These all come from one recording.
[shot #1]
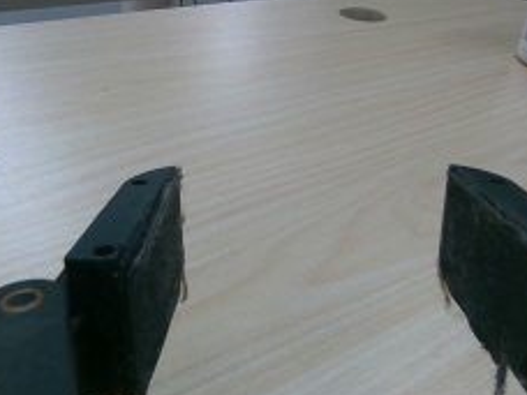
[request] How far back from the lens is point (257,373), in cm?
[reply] 16.1 centimeters
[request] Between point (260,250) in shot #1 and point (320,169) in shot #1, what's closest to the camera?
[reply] point (260,250) in shot #1
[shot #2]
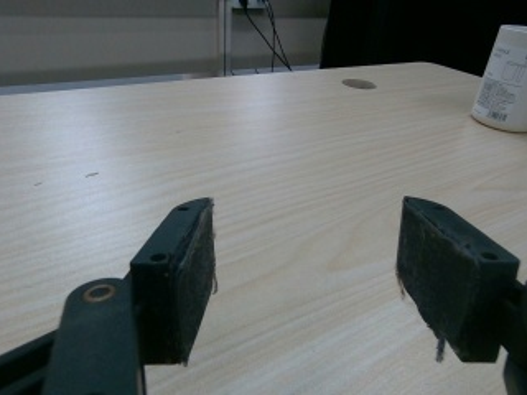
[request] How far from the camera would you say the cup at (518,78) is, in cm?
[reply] 34.7 centimeters
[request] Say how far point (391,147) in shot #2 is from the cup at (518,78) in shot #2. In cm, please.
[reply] 15.8 centimeters
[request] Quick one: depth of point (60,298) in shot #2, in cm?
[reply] 16.3 centimeters
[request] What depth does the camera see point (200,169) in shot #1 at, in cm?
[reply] 24.9 centimeters
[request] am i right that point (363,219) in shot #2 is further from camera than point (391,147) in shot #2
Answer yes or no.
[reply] no
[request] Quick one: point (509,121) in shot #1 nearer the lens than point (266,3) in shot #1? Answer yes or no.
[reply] yes
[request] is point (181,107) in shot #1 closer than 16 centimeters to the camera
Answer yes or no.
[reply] no
